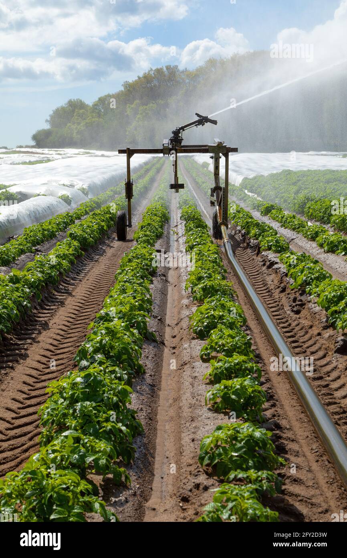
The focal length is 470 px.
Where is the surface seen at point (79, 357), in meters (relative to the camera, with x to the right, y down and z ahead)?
(-1.23, 1.01, 6.14)

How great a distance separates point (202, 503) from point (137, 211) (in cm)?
1941

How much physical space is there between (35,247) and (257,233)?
6976 mm

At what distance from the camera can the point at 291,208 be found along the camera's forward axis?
2100 cm

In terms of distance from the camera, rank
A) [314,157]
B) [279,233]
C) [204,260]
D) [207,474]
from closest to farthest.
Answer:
[207,474] → [204,260] → [279,233] → [314,157]

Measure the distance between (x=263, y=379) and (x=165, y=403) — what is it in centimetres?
143

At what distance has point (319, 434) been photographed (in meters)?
5.54

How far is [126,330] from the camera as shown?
6746 millimetres

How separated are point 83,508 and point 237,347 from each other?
10.6 ft

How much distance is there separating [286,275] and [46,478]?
818cm

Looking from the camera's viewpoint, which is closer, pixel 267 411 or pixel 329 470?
pixel 329 470

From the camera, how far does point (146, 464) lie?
16.8ft

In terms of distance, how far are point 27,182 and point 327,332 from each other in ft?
76.0

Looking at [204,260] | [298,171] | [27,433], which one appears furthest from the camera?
[298,171]

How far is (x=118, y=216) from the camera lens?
53.0 ft

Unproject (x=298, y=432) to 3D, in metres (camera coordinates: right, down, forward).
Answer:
(1.49, 1.82, 5.62)

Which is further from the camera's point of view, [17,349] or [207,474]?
[17,349]

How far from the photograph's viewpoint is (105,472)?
4.26 meters

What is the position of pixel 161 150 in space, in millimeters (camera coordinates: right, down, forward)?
(-354, -3830, 14133)

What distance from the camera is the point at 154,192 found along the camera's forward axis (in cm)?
2969

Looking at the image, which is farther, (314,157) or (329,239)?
(314,157)

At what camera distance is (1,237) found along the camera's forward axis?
15.5 meters

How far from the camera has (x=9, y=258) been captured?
12.5 metres
